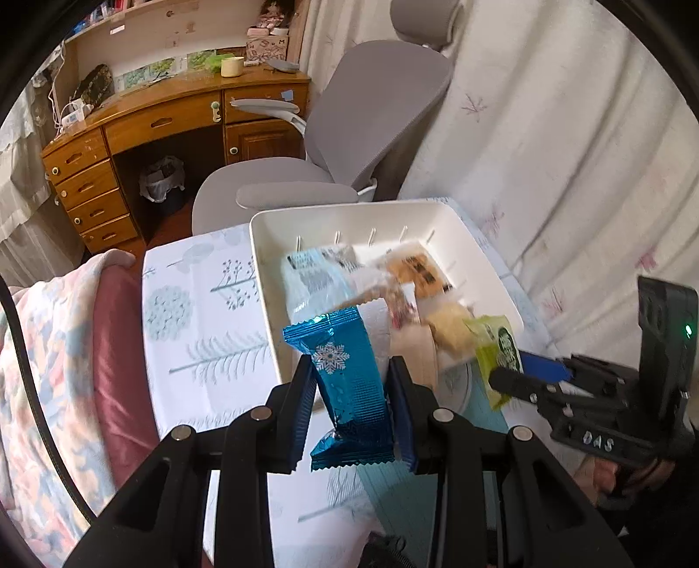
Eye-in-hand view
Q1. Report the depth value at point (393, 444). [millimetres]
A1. 90 mm

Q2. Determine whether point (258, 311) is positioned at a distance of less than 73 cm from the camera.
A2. Yes

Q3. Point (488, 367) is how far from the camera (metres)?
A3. 0.171 m

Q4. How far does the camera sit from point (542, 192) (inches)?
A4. 14.3 in

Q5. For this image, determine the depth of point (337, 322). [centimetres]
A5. 10.1 cm

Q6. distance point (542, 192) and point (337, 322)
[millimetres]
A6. 481 mm

